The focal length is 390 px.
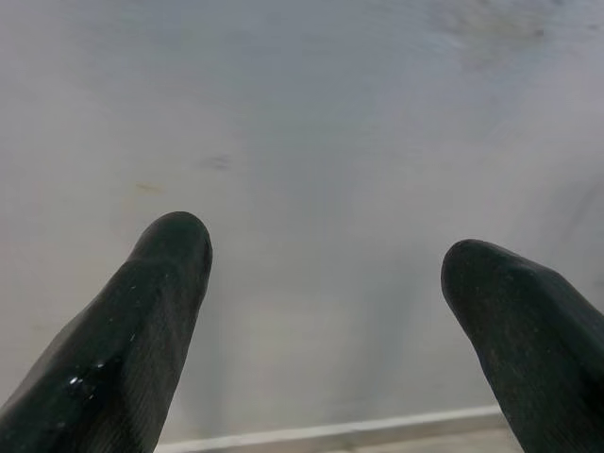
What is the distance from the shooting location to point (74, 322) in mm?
62

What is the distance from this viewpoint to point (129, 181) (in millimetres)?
360

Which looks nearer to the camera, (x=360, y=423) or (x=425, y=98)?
(x=425, y=98)

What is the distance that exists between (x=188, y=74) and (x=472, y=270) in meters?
0.287

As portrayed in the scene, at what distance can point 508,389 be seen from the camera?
7.5cm

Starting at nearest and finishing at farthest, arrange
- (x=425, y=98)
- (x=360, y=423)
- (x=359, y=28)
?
(x=359, y=28), (x=425, y=98), (x=360, y=423)

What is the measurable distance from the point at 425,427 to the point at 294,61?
2.666 feet

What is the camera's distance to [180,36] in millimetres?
288

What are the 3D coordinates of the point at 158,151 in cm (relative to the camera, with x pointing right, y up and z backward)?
(-13.4, 7.0, -34.6)

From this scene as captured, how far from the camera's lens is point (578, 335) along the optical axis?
0.200 ft

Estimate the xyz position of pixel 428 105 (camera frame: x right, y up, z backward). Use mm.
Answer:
(114, 115, -358)

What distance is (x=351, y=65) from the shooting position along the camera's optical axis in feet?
1.060

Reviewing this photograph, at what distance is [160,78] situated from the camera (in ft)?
1.004

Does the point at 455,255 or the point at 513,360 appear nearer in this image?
the point at 513,360

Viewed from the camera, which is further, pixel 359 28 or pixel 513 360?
pixel 359 28

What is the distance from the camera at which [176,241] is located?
8.7 cm

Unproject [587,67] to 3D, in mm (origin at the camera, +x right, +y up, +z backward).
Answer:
(263, 151, -359)

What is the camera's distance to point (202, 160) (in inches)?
14.13

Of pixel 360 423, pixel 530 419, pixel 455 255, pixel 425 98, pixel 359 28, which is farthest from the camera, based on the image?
pixel 360 423

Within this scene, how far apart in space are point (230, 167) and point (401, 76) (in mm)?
176

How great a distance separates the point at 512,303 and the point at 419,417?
2.813ft

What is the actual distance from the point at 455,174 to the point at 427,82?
0.114 m

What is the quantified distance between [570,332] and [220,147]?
0.329 meters
